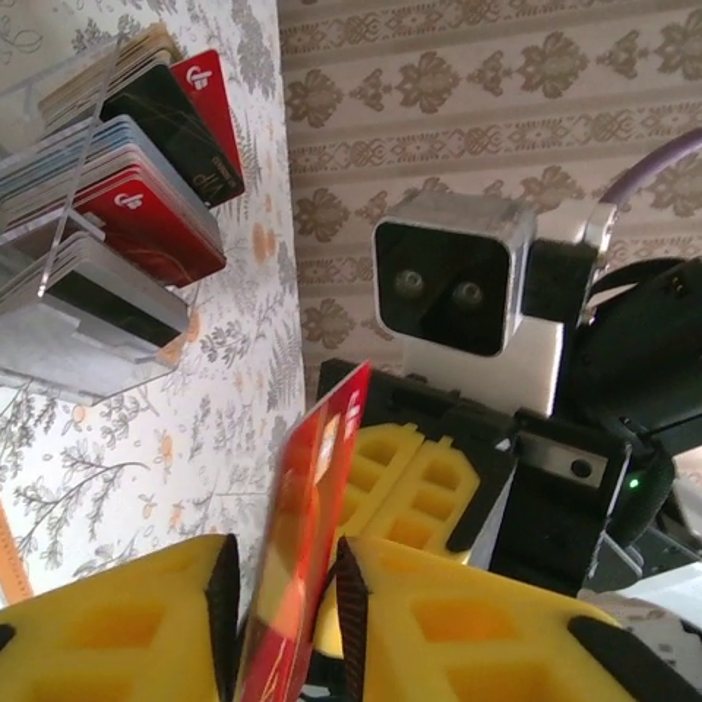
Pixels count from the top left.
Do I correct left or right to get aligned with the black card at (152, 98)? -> left
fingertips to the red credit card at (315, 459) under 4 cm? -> yes
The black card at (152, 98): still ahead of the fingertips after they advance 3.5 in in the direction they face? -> yes
